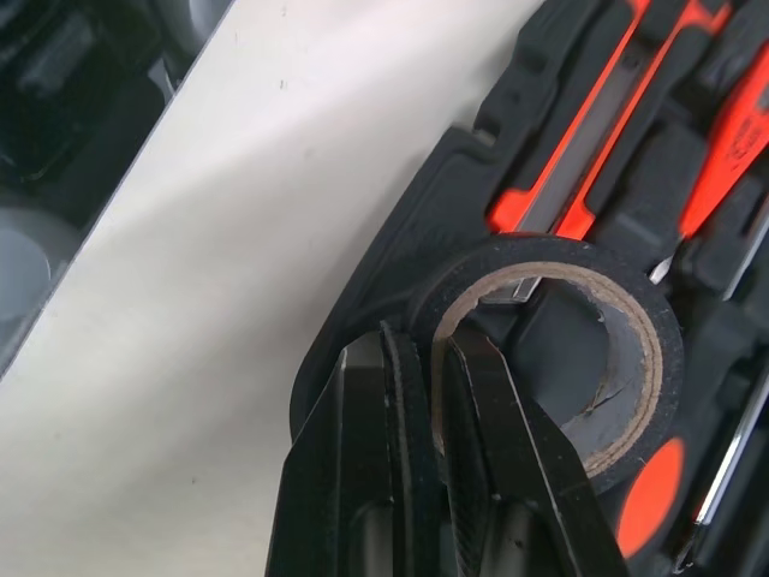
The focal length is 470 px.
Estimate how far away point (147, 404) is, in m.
0.141
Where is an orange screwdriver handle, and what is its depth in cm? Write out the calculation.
Pixel: (740, 135)
Edges: (713, 133), (756, 158)
Apparent size = √((756 - 713)² + (158 - 133)²) = 50 px
True size ≈ 1.6 cm
Depth = focal length × true size / apparent size = 470 × 1.6 / 50 = 15.0 cm
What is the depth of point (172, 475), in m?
0.138
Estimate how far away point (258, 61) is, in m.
0.166
